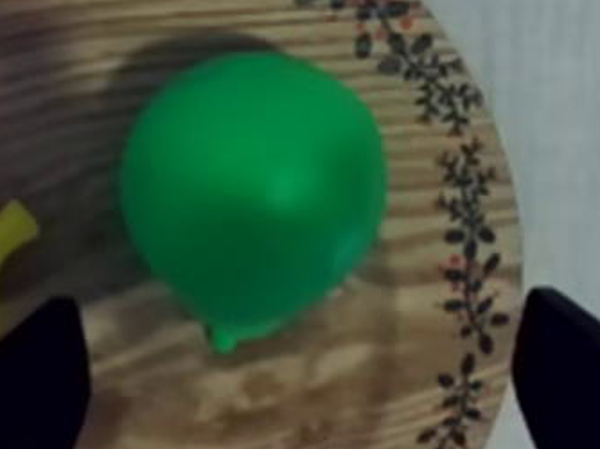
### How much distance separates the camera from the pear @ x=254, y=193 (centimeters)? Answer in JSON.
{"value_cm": 16.9}

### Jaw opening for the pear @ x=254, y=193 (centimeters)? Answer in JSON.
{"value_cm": 7.1}

